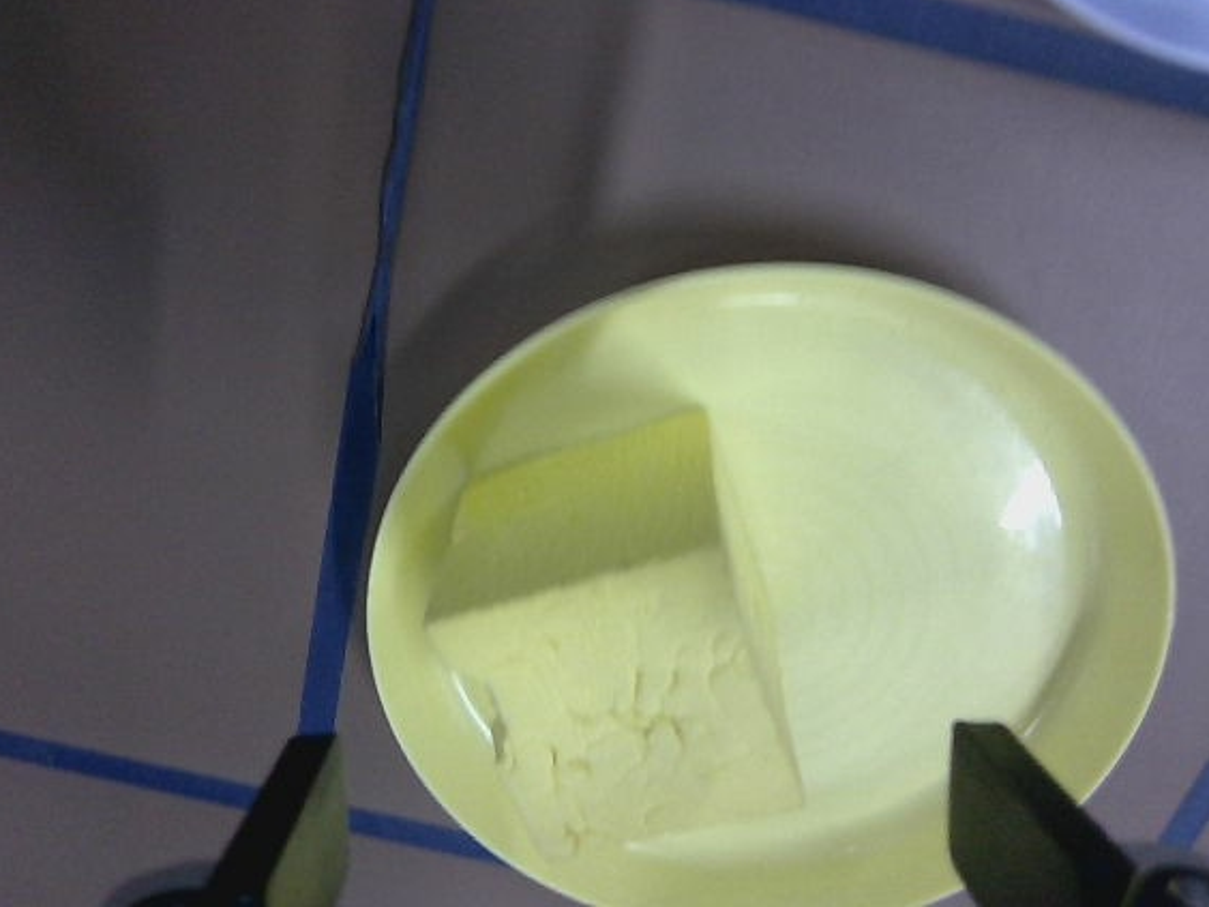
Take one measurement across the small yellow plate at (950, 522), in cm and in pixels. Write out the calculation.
Actual span ≈ 18.2 cm
Edge pixels: (369, 585), (1175, 585)
Apparent span = 1175 − 369 = 806 px
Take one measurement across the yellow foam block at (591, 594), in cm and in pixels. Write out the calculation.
Actual span ≈ 8.1 cm
Edge pixels: (550, 458), (664, 831)
Apparent span = √((664 − 550)² + (831 − 458)²) = 390 px
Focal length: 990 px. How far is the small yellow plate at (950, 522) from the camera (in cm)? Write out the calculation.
Depth = focal length × actual span / apparent span = 990 × 18.2 / 806 = 22.4 cm
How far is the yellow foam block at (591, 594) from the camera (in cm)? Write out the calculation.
Depth = focal length × actual span / apparent span = 990 × 8.1 / 390 = 20.6 cm
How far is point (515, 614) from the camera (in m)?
0.19
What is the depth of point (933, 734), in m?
0.26
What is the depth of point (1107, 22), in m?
0.18
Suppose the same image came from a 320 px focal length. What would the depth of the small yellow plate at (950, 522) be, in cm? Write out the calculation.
Depth = focal length × actual span / apparent span = 320 × 18.2 / 806 = 7.2 cm
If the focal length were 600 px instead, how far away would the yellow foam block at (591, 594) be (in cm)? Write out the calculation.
Depth = focal length × actual span / apparent span = 600 × 8.1 / 390 = 12.5 cm
